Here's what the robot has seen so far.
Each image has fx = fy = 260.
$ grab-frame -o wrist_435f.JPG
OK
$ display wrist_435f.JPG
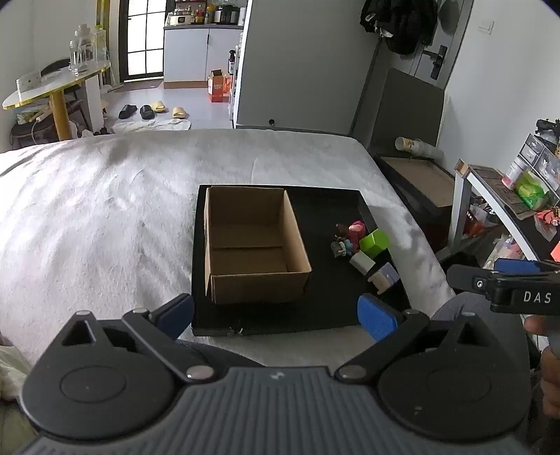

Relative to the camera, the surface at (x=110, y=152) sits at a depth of 28 inches.
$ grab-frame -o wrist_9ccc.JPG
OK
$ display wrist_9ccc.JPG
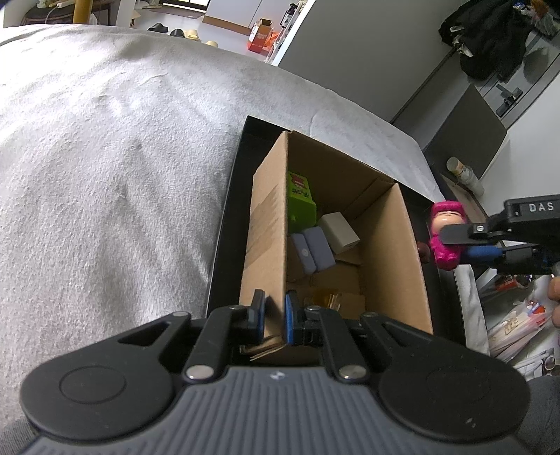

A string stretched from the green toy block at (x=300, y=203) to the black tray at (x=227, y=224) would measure 3 inches.
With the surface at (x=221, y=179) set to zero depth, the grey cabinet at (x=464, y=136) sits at 19 inches.
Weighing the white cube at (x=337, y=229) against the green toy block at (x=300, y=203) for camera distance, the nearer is the green toy block.
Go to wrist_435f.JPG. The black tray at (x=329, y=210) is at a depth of 25 inches.
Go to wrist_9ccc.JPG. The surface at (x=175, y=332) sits 3 inches from the camera.
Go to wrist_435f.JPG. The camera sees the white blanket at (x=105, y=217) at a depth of 20 inches.
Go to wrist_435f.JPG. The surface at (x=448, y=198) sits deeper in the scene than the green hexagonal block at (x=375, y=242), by 11 inches.
